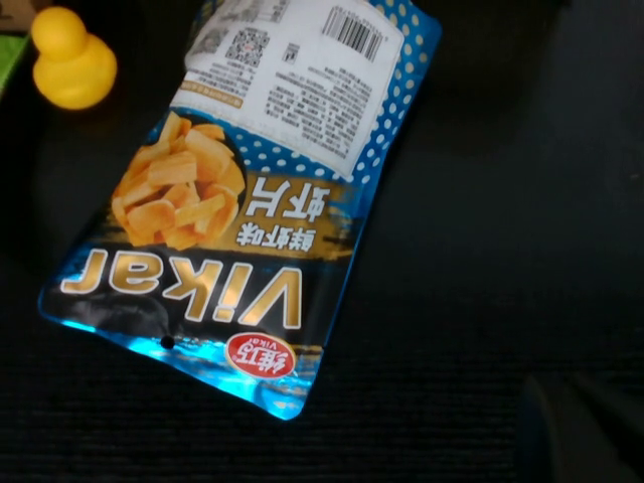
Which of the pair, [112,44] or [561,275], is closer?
[561,275]

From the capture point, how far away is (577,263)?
327 mm

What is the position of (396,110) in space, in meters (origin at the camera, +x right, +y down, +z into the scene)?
(0.042, -0.080, 0.335)

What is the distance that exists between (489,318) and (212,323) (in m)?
0.142

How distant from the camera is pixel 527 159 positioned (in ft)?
1.135

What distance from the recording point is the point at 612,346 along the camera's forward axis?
0.313 meters

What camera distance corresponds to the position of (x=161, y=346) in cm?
30.7

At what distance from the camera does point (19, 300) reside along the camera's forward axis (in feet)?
1.070

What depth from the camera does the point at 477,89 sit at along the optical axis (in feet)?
1.183

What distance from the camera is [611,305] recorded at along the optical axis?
1.048 feet

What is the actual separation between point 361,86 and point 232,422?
7.31 inches

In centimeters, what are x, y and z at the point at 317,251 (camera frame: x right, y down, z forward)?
(-0.2, -0.2, 31.0)

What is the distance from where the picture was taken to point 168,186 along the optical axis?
0.302 m

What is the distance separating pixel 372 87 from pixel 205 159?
0.322 ft

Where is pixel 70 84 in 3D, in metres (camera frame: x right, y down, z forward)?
(-0.142, -0.097, 0.350)

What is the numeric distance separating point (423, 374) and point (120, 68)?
253 mm

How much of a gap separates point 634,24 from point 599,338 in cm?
19.7

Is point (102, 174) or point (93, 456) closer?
point (93, 456)

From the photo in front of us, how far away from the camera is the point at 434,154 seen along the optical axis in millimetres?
348

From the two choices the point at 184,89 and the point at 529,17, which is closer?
the point at 184,89

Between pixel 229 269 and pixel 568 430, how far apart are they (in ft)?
0.735
